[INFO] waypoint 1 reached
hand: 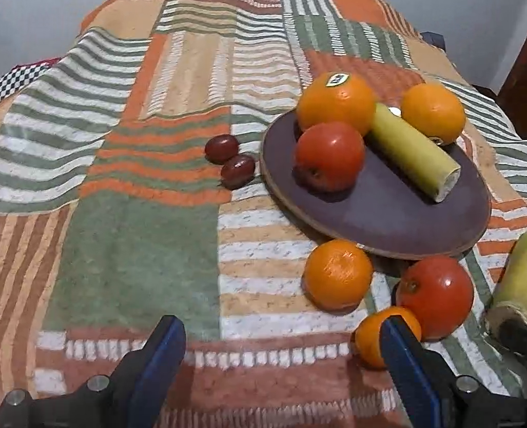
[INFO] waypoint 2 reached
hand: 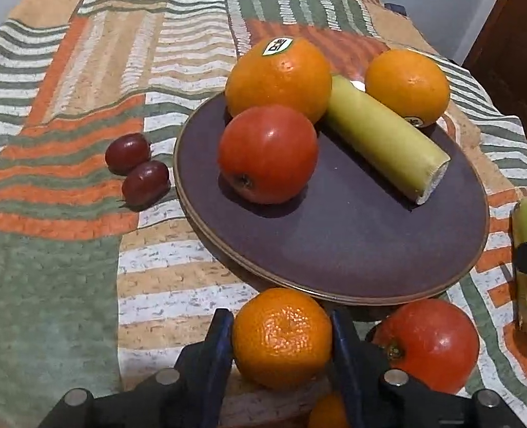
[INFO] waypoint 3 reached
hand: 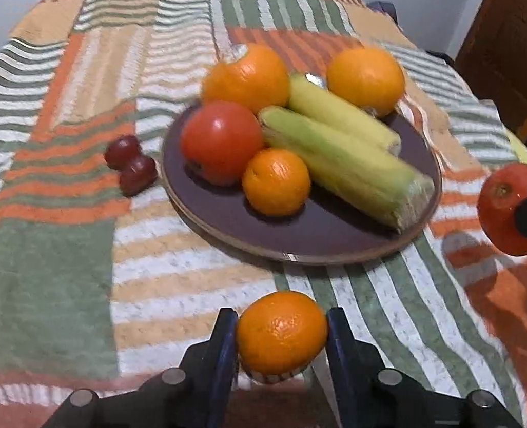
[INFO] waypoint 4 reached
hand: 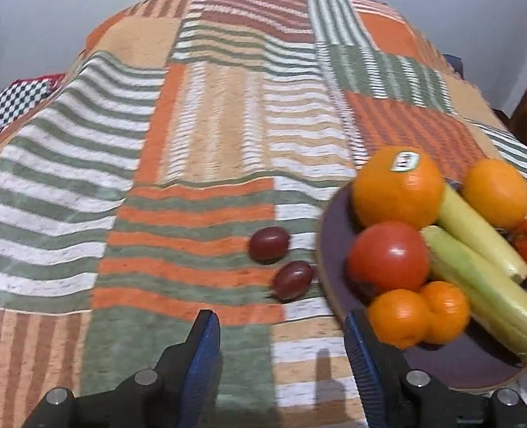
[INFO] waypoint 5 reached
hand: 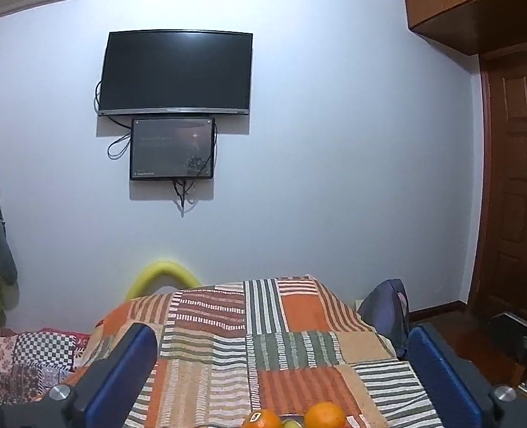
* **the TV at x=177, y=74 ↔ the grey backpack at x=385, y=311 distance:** 160 centimetres
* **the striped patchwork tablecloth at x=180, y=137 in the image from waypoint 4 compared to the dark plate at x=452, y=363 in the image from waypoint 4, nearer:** The dark plate
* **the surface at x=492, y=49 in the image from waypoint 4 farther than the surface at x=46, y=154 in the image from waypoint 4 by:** 109 centimetres
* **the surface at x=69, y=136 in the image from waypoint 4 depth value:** 24 centimetres
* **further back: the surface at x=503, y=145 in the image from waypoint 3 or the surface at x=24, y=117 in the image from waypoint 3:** The surface at x=503, y=145 in the image from waypoint 3
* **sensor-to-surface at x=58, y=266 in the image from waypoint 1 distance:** 17 centimetres
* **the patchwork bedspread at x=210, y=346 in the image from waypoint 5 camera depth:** 66 centimetres
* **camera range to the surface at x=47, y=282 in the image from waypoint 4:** 17 centimetres
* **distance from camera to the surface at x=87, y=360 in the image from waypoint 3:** 12 centimetres
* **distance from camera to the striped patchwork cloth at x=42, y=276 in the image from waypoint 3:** 14 centimetres
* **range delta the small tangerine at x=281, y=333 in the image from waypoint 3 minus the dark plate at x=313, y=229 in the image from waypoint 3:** -8 centimetres
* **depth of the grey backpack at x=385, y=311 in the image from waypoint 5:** 156 centimetres
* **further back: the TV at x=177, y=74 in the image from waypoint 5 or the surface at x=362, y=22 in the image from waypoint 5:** The surface at x=362, y=22 in the image from waypoint 5
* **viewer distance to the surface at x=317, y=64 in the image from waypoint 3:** 30 centimetres
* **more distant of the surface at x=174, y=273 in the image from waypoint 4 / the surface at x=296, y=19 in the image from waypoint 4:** The surface at x=296, y=19 in the image from waypoint 4
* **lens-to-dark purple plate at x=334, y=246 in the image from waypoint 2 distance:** 15 centimetres
